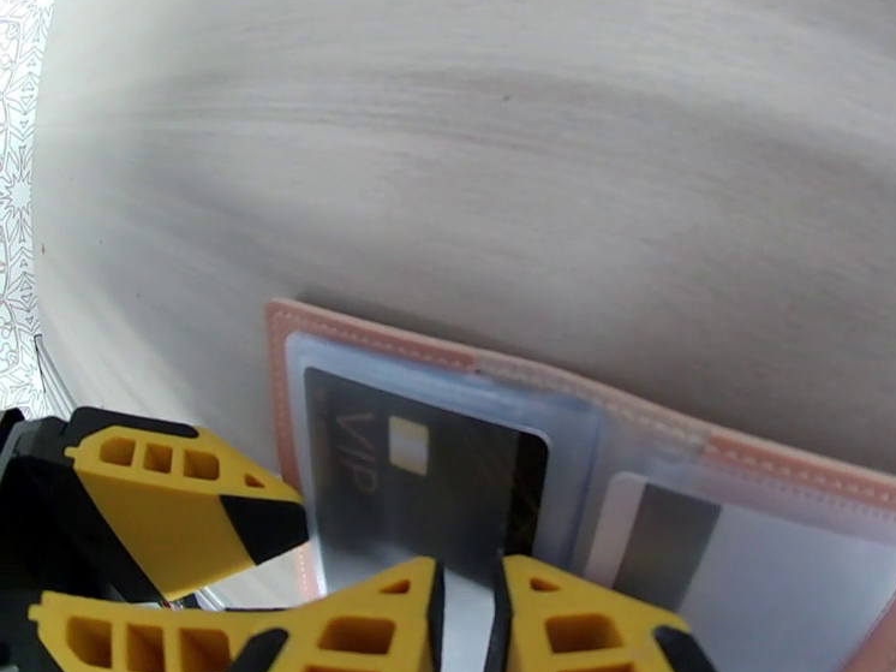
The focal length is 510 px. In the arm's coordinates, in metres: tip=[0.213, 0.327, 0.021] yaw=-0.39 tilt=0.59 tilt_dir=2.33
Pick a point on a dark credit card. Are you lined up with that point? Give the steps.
Dark credit card: at (414, 477)
Spot straight below the gripper: (496, 572)
Gap right in the image ≈ -0.018 m
Gap up in the image ≈ 0.017 m
Image right, in the arm's axes = (cos(yaw), sin(yaw)) = (cos(-0.39), sin(-0.39)) = (0.925, -0.380)
Image up, in the arm's axes = (-sin(yaw), cos(yaw)) = (0.380, 0.925)
Move = gap right × image right + gap up × image up = -0.018 × (0.925, -0.380) + 0.017 × (0.380, 0.925) = (-0.010, 0.023) m
Goal = tip + move = (0.213, 0.327) + (-0.010, 0.023) = (0.203, 0.350) m
Length of the move = √((-0.010)² + 0.023²) = 0.025 m
Lined up (within 0.02 m)? 0.025 ≥ 0.02, so no
